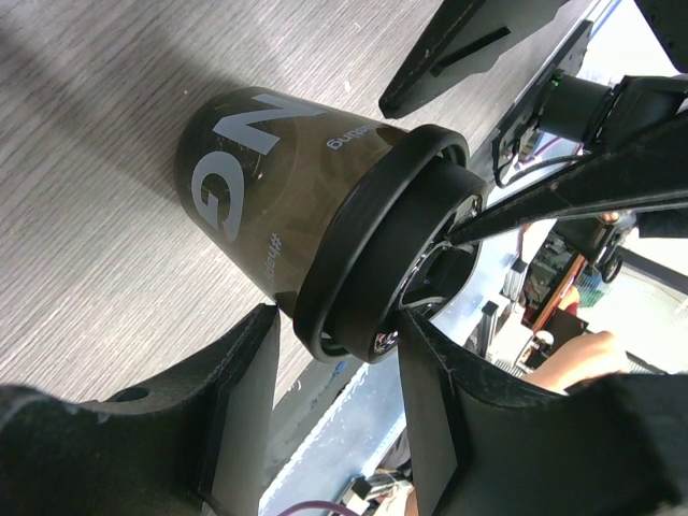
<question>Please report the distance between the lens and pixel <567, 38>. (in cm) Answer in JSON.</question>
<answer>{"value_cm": 46.6}</answer>
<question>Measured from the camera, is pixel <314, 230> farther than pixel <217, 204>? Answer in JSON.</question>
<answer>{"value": false}</answer>
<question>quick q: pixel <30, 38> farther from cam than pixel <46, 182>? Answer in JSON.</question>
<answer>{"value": false}</answer>
